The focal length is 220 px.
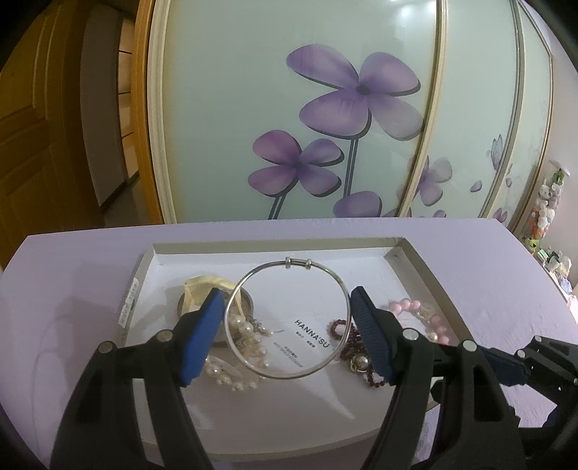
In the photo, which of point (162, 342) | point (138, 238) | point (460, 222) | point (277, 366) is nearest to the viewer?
point (162, 342)

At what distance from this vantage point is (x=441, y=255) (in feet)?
0.91

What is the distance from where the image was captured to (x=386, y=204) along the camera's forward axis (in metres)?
0.75

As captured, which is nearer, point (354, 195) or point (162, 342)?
point (162, 342)

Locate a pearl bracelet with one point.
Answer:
[238, 362]

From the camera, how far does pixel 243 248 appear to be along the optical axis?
0.739 ft

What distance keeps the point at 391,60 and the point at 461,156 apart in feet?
1.85

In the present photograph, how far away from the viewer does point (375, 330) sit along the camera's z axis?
80 mm

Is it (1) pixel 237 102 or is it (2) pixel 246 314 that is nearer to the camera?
(2) pixel 246 314

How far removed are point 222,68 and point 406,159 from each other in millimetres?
627

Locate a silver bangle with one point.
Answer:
(288, 318)

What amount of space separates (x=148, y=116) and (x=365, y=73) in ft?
1.90

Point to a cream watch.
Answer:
[202,289]

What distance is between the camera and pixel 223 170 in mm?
571

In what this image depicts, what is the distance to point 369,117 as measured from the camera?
1.790 ft

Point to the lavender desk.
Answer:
(488, 260)

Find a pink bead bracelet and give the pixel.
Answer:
[423, 315]

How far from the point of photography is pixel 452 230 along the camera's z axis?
1.115ft

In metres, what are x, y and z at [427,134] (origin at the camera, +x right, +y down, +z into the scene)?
(0.472, -0.342, 0.584)

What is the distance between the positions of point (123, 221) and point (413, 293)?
2.02 metres

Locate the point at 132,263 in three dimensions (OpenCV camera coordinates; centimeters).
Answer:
(-18.1, 3.2, 21.0)

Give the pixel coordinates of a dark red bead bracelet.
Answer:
(343, 331)

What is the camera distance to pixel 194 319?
84mm
